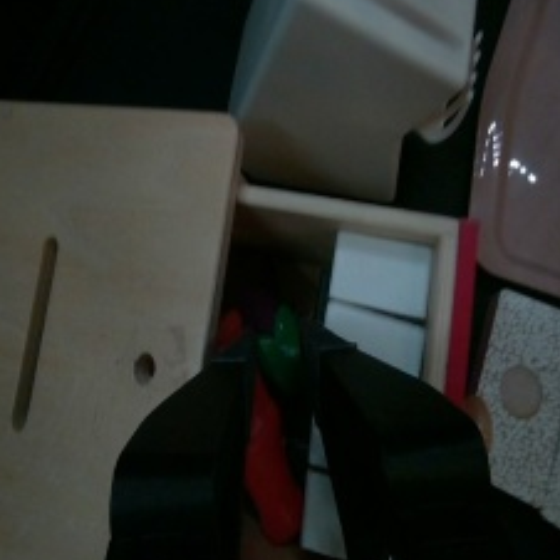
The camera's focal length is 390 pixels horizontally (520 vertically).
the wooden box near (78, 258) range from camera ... 16cm
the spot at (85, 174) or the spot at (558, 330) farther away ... The spot at (558, 330)
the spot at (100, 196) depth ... 16cm
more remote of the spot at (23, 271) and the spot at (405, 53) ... The spot at (23, 271)
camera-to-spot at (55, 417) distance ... 15cm
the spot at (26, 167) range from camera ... 17cm
